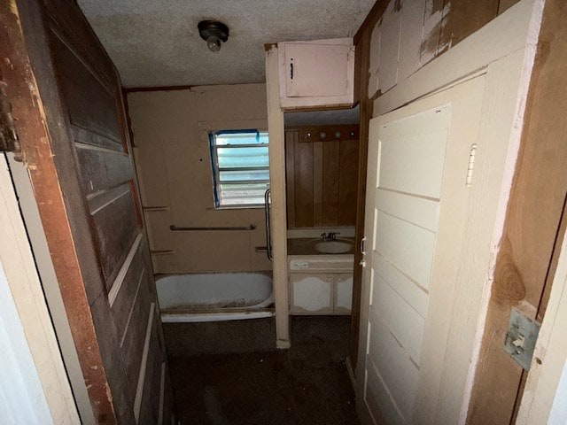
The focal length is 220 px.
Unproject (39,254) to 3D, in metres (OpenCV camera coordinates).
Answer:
(-0.48, 0.08, 0.44)

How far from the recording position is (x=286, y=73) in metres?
1.51

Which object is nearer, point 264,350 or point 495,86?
point 495,86

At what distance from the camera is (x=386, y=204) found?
1.08 metres

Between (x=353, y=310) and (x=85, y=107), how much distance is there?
1.88 m

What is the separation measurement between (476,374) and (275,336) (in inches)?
70.8

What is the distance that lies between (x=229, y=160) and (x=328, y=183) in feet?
3.93

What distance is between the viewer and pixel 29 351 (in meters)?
0.41

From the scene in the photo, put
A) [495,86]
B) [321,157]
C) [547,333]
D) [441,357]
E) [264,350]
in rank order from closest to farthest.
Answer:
1. [547,333]
2. [495,86]
3. [441,357]
4. [264,350]
5. [321,157]

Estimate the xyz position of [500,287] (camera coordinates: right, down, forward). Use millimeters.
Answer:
(543, 187, 560)

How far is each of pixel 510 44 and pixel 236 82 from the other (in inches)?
89.1

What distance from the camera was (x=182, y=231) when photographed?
2.69 m

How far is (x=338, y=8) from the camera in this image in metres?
1.15

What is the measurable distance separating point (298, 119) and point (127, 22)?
56.1 inches

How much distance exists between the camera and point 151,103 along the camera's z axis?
2357 mm

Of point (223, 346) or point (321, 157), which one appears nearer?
point (223, 346)

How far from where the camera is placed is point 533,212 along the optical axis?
1.58 ft

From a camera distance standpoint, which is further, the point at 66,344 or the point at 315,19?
the point at 315,19

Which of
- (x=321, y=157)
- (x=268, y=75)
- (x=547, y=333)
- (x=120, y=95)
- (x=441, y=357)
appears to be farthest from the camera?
(x=321, y=157)

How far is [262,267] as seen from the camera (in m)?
2.80

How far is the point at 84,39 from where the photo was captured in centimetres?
73

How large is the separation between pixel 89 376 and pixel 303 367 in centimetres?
177

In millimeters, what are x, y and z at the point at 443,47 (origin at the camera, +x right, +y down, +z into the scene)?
(510, -527, 715)
